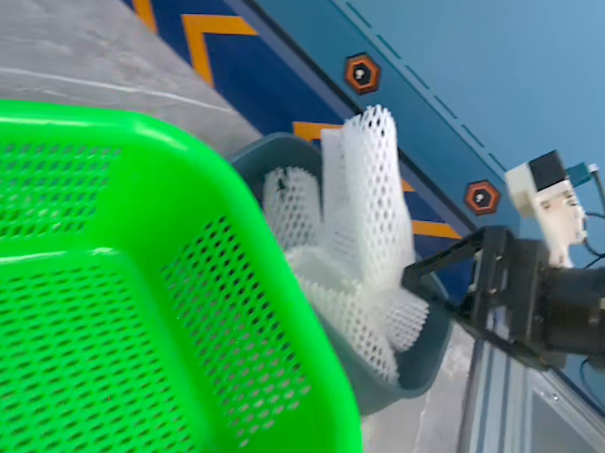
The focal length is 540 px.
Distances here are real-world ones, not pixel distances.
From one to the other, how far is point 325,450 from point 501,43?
0.415 meters

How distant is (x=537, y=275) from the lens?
33.6cm

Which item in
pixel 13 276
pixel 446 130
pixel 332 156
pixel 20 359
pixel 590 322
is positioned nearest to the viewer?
pixel 590 322

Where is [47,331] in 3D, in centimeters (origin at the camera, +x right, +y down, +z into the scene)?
(-14.5, 5.8, 38.2)

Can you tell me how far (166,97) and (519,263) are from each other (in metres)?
0.378

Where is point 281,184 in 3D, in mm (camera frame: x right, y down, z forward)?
(-14, -37, 525)

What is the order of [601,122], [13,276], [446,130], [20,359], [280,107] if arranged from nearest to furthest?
[20,359]
[13,276]
[601,122]
[446,130]
[280,107]

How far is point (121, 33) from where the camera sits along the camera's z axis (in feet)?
1.930

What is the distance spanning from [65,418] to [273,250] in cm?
14.4

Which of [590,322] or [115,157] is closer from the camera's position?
[590,322]

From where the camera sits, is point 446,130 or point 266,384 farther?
point 446,130

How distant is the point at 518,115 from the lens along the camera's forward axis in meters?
0.564

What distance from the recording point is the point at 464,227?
65.4 cm

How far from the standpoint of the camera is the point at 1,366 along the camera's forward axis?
0.358 metres

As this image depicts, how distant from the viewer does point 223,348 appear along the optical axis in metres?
0.399

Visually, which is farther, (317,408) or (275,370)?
(275,370)

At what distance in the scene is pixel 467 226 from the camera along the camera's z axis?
650 mm

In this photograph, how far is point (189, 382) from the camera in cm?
40.7

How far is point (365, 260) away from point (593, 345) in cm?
18.7

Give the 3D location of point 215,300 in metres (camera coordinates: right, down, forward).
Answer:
(-0.054, 0.047, 0.407)

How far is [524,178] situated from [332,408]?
21.3 centimetres

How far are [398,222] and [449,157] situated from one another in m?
0.206

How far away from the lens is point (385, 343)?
1.457ft
